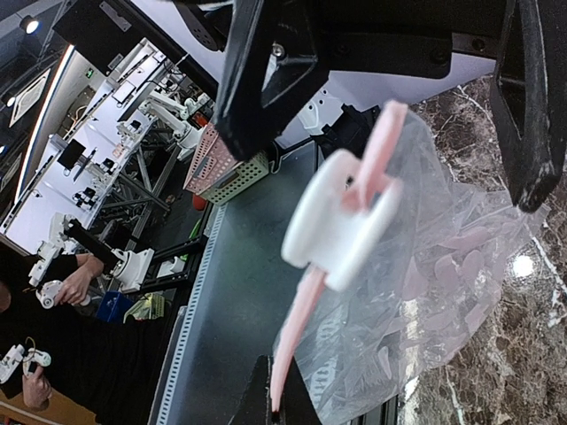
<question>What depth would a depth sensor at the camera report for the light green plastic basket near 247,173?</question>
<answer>774 mm</answer>
